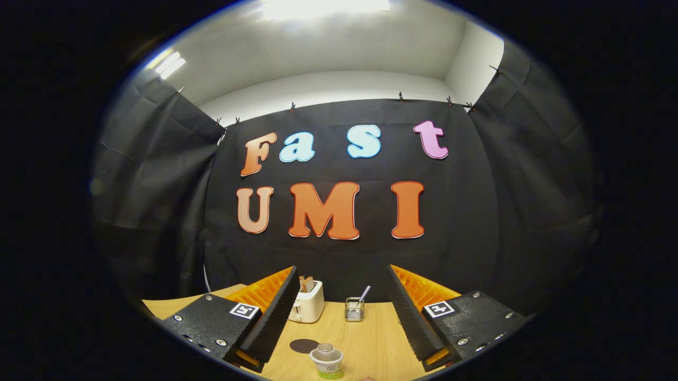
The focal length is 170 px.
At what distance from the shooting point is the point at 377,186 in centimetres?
78.1

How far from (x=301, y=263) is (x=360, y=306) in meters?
0.363

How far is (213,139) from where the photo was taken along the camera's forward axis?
3.709 feet

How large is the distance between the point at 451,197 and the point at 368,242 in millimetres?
460

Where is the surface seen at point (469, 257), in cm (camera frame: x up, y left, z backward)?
(-33.2, -59.9, -61.8)

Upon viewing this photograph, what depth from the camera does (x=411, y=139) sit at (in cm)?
83.6

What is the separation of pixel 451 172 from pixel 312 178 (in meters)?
0.703

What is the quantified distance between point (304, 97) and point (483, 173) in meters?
1.744

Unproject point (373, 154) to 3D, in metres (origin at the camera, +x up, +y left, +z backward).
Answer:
(0.247, -0.150, -0.838)

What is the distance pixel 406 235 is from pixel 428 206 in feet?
0.612

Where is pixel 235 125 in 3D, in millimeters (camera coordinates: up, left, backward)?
(757, 993, -1245)

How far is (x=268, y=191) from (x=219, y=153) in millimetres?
787

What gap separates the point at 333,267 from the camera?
72.6 centimetres

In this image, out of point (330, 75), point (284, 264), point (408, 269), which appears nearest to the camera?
point (408, 269)

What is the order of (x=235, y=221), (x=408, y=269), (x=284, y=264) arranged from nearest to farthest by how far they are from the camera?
1. (x=408, y=269)
2. (x=284, y=264)
3. (x=235, y=221)

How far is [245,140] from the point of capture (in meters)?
1.125

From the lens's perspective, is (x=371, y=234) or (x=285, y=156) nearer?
(x=371, y=234)

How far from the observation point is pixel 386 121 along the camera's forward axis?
35.51 inches

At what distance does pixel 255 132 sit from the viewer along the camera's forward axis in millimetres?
1132

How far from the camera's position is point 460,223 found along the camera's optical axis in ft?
2.207

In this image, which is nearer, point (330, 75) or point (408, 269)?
point (408, 269)

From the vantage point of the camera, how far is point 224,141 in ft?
3.906

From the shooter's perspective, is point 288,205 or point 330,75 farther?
point 330,75
